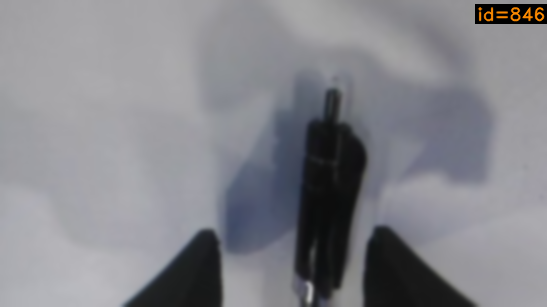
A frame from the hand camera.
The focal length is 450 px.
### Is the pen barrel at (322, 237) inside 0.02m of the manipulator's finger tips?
yes

